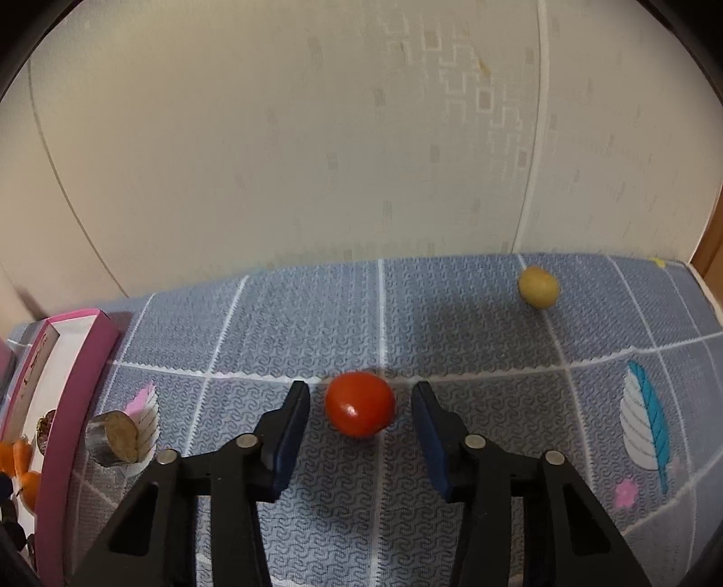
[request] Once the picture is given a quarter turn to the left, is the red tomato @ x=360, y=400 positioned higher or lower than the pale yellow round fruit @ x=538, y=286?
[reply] Lower.
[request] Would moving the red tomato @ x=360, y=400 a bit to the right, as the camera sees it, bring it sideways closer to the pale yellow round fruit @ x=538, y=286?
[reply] Yes.
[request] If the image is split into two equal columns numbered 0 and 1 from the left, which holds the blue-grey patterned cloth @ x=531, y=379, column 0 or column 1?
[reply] Column 1.
